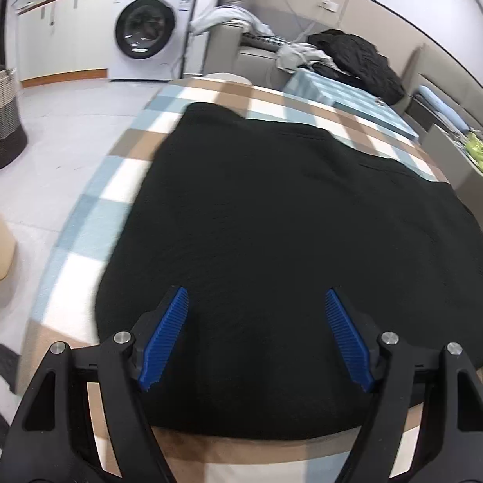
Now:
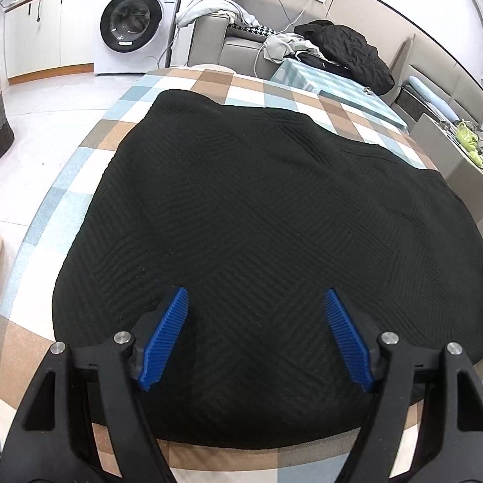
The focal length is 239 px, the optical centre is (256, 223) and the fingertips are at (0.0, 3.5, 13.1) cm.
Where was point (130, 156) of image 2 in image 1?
[161, 166]
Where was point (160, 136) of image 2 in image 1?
[189, 147]
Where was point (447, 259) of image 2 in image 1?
[455, 268]
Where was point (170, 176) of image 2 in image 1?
[201, 187]
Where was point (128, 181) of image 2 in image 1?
[161, 191]
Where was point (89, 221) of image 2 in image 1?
[127, 229]
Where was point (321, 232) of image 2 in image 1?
[343, 241]
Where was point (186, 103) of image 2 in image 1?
[213, 116]
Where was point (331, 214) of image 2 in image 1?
[350, 225]
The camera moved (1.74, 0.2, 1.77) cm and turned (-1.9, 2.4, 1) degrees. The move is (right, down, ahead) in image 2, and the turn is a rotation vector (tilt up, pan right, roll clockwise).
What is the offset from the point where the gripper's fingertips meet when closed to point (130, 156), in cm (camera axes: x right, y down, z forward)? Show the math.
In image 1: (161, 166)
Lens distortion: too large to triangulate
Depth ≈ 18.4 cm
Right of the camera ≈ -11.1 cm
Down from the camera ≈ -5.9 cm
From the fingertips = (right, down, depth) − fingertips = (-11.1, -5.9, 18.4) − (0.0, 3.5, 13.1) = (-11.1, -9.4, 5.3) cm
Between the fingers? no
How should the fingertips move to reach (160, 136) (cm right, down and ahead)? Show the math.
In image 1: (189, 147)
Lens distortion: too large to triangulate
Depth ≈ 21.3 cm
Right of the camera ≈ -9.5 cm
Down from the camera ≈ -8.7 cm
From the fingertips = (right, down, depth) − fingertips = (-9.5, -8.7, 21.3) − (0.0, 3.5, 13.1) = (-9.5, -12.2, 8.2) cm
Between the fingers? no
